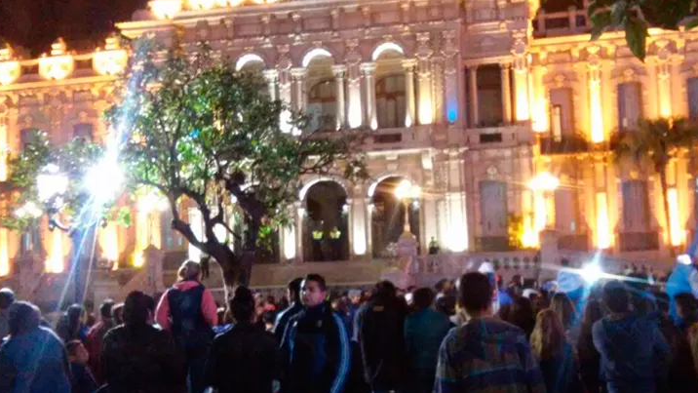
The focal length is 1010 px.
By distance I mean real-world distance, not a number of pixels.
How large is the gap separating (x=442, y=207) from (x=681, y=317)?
2593 centimetres

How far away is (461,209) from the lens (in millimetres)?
35350

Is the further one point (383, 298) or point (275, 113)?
point (275, 113)

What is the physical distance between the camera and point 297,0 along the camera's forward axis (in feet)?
122

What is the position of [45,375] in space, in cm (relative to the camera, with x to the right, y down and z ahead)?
(-238, 141, 803)

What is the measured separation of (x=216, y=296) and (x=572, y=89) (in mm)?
17272

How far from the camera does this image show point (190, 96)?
23293 mm

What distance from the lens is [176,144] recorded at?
23.0m

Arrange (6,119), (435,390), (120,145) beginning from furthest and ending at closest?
(6,119) > (120,145) > (435,390)

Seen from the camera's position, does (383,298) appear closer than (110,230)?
Yes

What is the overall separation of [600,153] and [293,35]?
41.3 ft

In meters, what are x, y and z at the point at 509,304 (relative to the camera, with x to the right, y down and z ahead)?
(1.70, 1.15, 10.61)

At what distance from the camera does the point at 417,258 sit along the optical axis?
30.5m

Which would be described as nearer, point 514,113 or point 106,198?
point 106,198

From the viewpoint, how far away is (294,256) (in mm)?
36744

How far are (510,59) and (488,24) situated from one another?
1.55m

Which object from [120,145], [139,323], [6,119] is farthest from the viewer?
[6,119]

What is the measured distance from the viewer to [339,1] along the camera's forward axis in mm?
36766

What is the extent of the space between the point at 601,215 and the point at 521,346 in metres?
34.3

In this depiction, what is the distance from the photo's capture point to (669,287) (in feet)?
45.0

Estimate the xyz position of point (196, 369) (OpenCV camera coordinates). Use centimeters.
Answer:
(-141, 159, 937)

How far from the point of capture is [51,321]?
24.4 metres

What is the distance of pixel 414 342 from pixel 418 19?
27244 millimetres
